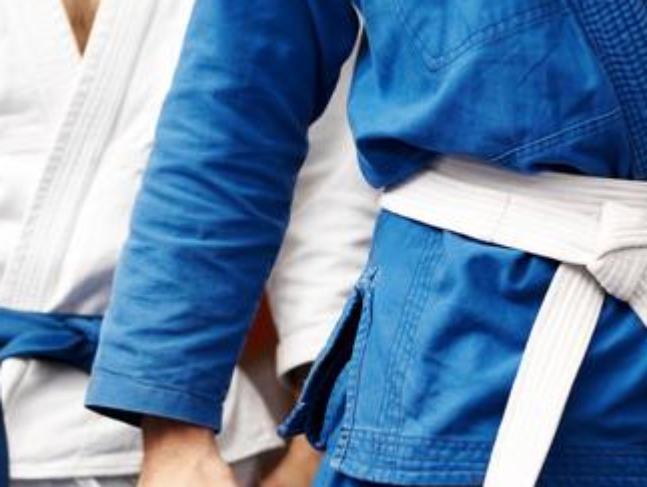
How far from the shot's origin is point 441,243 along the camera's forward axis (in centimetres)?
100

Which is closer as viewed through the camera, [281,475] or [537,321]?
[537,321]

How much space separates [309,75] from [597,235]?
0.22 meters

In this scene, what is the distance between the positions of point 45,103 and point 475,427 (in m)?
0.56

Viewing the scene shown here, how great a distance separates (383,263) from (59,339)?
41 centimetres

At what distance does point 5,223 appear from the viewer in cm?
138

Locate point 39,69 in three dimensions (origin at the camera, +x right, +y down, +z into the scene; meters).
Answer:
(-0.22, -0.14, 1.39)

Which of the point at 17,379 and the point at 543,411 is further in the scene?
the point at 17,379

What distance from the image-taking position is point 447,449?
0.97 meters

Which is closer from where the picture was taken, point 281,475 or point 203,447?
point 203,447

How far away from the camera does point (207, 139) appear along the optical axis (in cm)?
106

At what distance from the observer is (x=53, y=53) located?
1394mm

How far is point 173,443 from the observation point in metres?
1.05

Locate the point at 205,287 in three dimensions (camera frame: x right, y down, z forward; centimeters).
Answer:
(-7, 3, 105)

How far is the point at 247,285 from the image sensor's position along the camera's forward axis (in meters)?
1.07

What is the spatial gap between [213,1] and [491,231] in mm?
233

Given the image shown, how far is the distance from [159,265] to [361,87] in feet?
0.52

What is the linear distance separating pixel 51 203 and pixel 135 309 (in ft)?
1.12

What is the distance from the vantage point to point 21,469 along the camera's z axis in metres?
1.36

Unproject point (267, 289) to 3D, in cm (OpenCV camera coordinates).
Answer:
(-5, 4, 145)

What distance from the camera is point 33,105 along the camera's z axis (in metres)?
1.39
